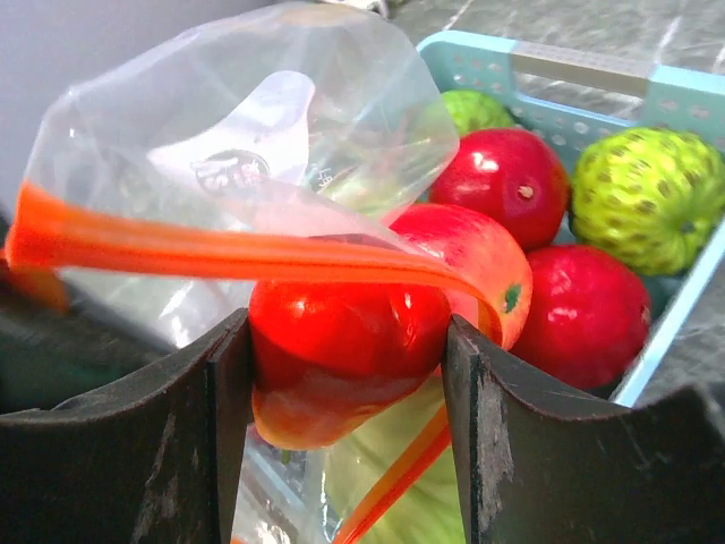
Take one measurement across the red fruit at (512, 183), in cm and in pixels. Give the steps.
Real size ≈ 6.4 cm
Edge pixels: (456, 154), (565, 210)
Apparent size = √((565 − 456)² + (210 − 154)²) = 123 px
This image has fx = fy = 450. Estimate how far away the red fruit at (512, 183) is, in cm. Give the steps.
Distance from the camera = focal length × real size / apparent size = 450 × 6.4 / 123 = 23.4 cm
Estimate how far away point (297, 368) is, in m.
0.119
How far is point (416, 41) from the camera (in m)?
0.433
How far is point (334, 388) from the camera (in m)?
0.121
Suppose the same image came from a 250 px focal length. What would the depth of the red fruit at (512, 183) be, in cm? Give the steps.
Distance from the camera = focal length × real size / apparent size = 250 × 6.4 / 123 = 13.0 cm
